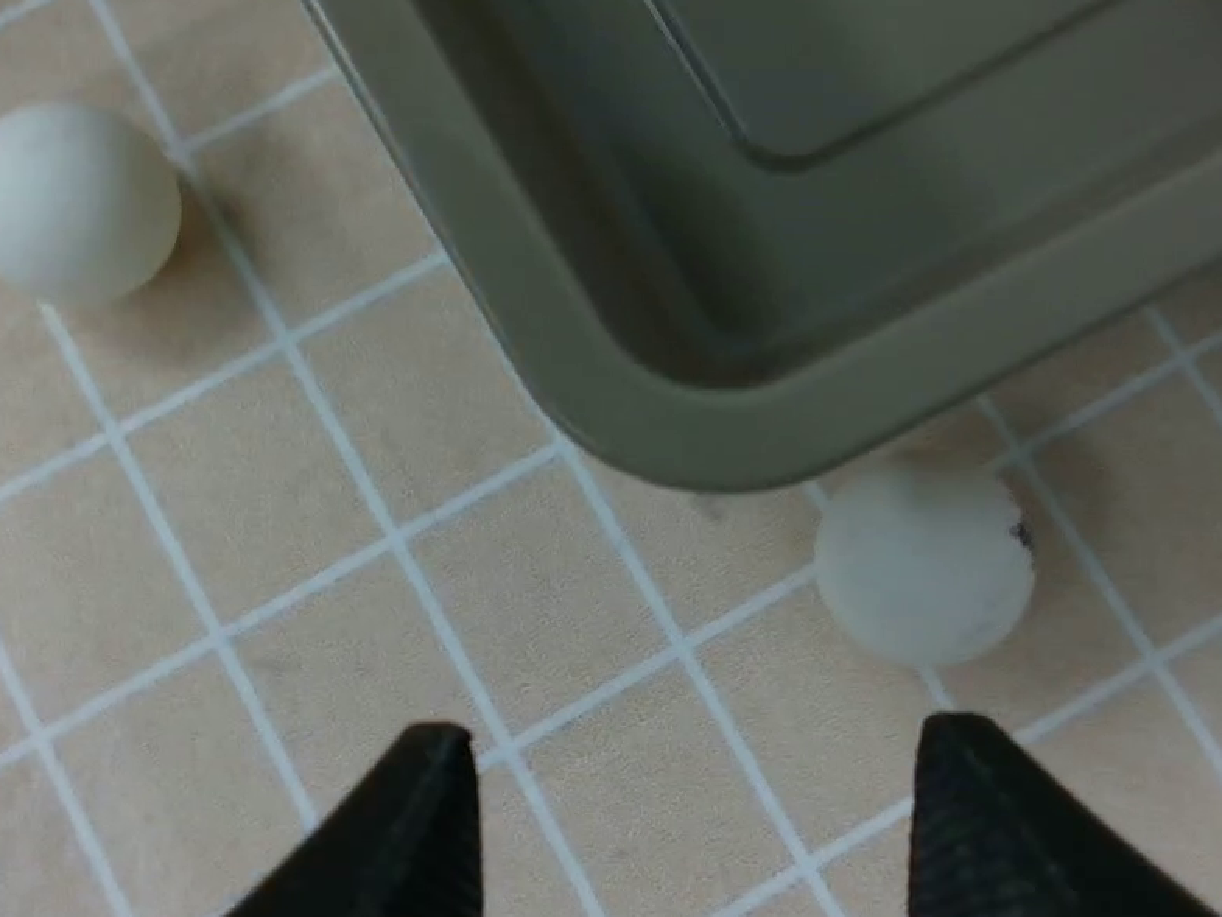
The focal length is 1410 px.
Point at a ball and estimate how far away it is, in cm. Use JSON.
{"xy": [67, 178], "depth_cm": 26.3}
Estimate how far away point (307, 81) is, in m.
0.303
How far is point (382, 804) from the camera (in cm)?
9.9
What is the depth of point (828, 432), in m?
0.196
